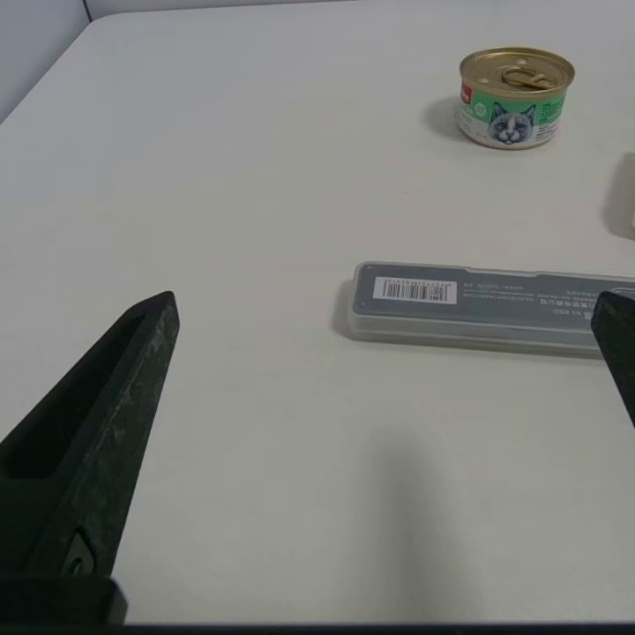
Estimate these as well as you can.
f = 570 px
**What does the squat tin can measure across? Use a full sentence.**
To grasp the squat tin can, the gripper must open about 5.8 centimeters.

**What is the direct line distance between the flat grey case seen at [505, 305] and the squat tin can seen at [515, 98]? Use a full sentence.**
A straight line from the flat grey case to the squat tin can would be 15.1 centimeters long.

